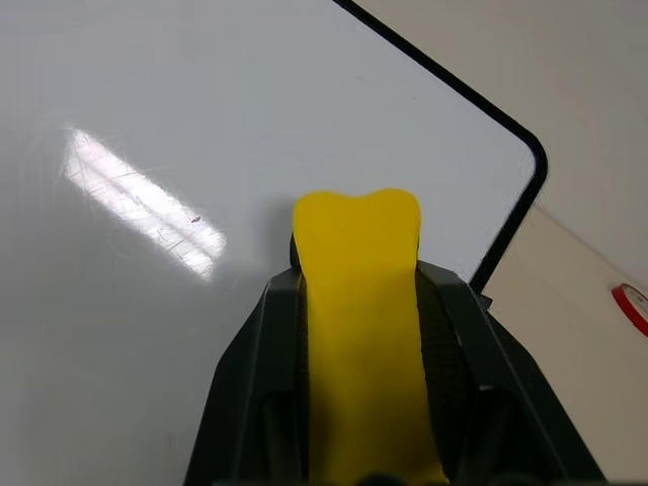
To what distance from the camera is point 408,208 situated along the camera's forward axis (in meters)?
0.101

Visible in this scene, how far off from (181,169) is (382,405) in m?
0.086

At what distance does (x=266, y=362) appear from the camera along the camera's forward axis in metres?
0.064

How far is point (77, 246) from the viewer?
0.108 m

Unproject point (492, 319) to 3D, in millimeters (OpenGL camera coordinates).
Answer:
(32, -14, -73)

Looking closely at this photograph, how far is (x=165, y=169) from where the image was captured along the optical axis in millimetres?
118

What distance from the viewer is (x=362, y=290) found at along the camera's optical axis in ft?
0.297

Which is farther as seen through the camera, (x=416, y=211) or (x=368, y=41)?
(x=368, y=41)

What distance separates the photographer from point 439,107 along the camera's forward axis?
5.29 inches

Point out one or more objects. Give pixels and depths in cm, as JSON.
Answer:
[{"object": "yellow eraser", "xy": [356, 305], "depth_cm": 8.9}]

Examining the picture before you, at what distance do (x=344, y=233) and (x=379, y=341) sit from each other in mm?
27

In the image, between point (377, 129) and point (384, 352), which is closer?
point (384, 352)

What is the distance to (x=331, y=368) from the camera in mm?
83

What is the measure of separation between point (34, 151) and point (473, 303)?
0.401ft

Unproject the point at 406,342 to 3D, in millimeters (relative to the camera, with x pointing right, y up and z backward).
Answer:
(19, -22, -86)

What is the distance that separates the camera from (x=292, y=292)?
3.19 inches

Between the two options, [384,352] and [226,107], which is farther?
[226,107]

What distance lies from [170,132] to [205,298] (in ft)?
0.170
